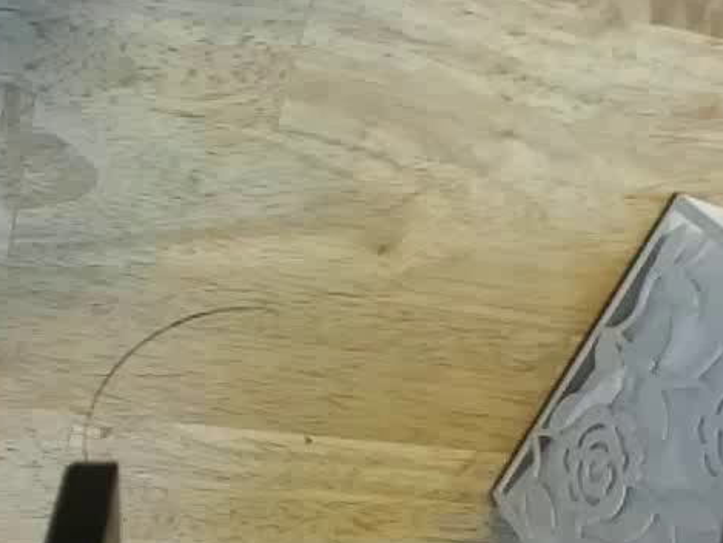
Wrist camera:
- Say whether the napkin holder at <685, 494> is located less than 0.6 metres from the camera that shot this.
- Yes
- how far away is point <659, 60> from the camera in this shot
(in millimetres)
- 409 millimetres
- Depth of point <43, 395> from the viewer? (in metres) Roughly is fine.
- 0.41 metres
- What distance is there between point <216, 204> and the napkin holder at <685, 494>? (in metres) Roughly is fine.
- 0.19 metres
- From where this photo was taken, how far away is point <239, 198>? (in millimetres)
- 389 millimetres
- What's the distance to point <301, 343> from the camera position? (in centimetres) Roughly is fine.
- 43 centimetres
